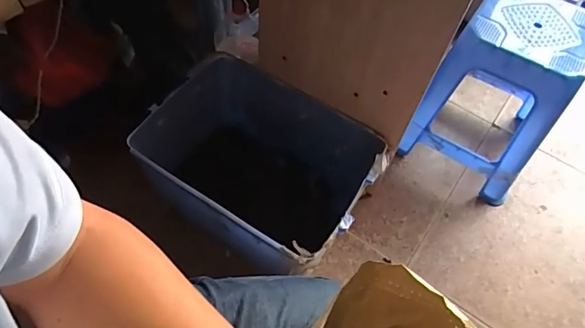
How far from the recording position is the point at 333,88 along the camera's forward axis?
3.286 feet

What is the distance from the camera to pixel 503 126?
4.672ft

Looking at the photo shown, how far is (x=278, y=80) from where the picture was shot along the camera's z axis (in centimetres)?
108.0

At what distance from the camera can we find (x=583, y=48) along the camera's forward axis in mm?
979

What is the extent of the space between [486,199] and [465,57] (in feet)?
1.478

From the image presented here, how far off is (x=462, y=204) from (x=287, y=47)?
67.5 centimetres

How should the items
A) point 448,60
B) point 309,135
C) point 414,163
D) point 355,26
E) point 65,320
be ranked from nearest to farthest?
point 65,320 < point 355,26 < point 448,60 < point 309,135 < point 414,163

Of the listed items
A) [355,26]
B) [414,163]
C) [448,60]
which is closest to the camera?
[355,26]

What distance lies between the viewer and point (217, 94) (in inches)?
45.46

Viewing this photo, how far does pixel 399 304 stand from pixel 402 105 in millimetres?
502

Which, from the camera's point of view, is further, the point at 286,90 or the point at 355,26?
the point at 286,90

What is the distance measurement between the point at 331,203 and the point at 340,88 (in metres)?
0.366

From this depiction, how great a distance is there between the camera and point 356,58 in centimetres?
90.8

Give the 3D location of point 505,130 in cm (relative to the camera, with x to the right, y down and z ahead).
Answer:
(69.0, -10.9, 138.6)

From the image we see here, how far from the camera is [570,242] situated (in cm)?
117.6

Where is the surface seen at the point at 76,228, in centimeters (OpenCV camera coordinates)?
(-14.1, 4.2, 27.5)

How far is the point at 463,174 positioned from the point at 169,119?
0.867 metres

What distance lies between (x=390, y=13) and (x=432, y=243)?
0.667 meters

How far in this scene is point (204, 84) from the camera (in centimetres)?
112.9

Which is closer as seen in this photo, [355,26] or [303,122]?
[355,26]

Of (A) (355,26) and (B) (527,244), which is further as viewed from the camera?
(B) (527,244)

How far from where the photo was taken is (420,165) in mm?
1338

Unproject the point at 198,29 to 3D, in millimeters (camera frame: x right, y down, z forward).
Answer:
(-327, -469, 1469)
